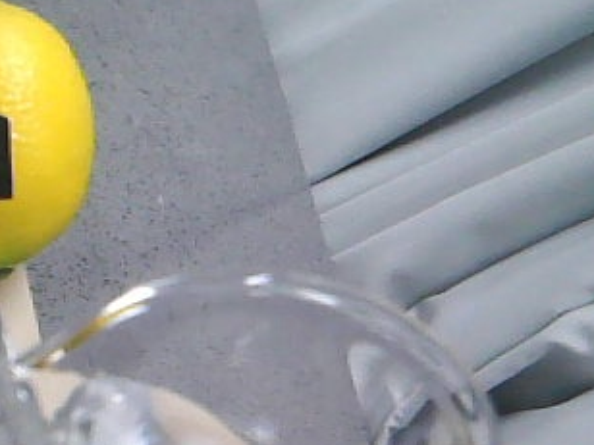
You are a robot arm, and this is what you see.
From the camera's viewpoint, is pixel column 519, row 297 closer in than pixel column 378, row 31? Yes or no?
Answer: yes
From the camera's viewpoint, is pixel column 164, row 305 closer in than pixel column 373, row 64? Yes or no?
Answer: yes
From the camera's viewpoint, is pixel column 139, row 143 closer in than pixel column 488, row 14? Yes or no?
Answer: yes
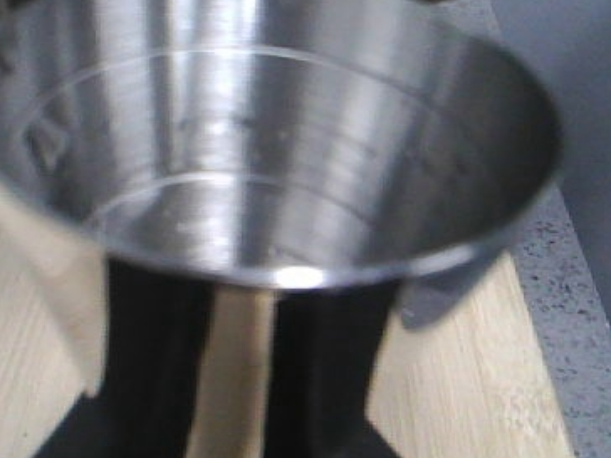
From the camera's viewpoint, is pixel column 412, row 24 closer in than pixel column 561, row 445? Yes or no?
Answer: yes
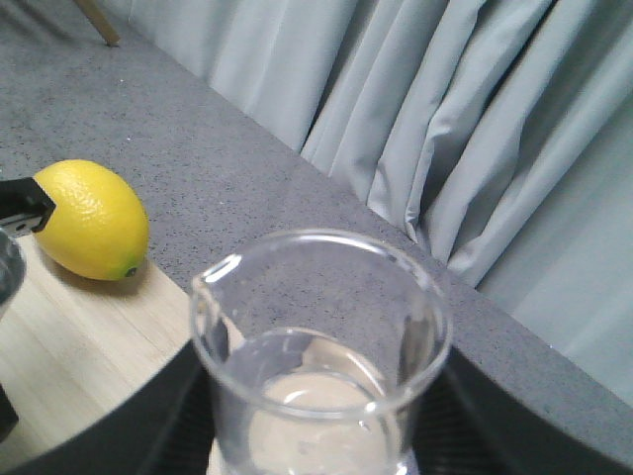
From the camera's viewpoint, is pixel column 40, row 207 closer in than pixel column 509, row 297? Yes or no?
Answer: yes
